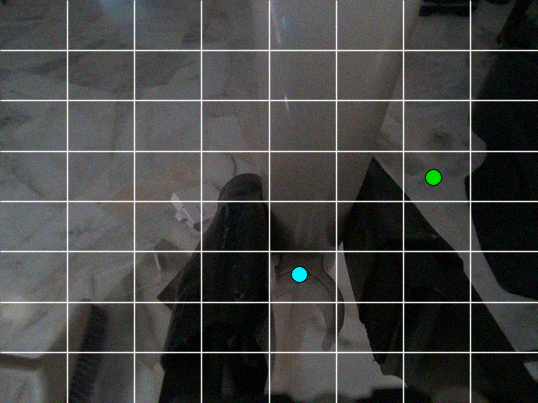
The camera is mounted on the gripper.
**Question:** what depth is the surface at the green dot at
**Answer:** Approximately 0.987 meters

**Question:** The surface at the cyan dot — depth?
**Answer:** Approximately 0.082 meters

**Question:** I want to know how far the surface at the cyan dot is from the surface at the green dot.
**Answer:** Approximately 1.023 meters

